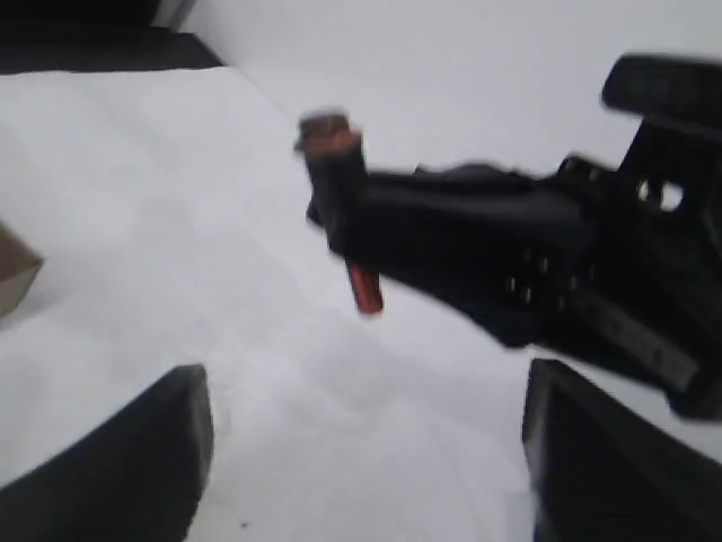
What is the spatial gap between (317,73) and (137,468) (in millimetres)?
635

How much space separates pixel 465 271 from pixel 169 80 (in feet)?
1.723

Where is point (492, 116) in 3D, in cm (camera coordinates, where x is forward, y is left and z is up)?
(59.8, -14.0, 13.9)

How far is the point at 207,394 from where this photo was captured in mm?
119

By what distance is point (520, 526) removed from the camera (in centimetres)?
49.1

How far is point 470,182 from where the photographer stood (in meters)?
0.199

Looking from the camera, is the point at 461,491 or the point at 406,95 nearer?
the point at 461,491

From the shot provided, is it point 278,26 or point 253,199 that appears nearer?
point 253,199

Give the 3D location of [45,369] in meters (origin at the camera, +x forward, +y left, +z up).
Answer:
(0.318, 0.179, -0.069)

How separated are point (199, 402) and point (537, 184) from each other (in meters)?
0.139

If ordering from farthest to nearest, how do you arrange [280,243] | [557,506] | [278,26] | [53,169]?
[278,26], [280,243], [53,169], [557,506]

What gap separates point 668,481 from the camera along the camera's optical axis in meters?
0.072

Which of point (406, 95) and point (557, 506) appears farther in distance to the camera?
point (406, 95)

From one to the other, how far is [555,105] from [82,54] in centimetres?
46.7

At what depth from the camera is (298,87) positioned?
689 millimetres

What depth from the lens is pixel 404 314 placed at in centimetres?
59.7

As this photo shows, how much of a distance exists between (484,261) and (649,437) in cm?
9.8

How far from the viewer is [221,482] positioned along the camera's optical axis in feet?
1.119

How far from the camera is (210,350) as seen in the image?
401 mm

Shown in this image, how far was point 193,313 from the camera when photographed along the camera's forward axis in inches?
16.30

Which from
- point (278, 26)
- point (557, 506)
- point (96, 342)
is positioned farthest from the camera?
point (278, 26)

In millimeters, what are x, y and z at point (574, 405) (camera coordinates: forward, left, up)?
(94, -36, -27)

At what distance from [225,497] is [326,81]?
0.484m
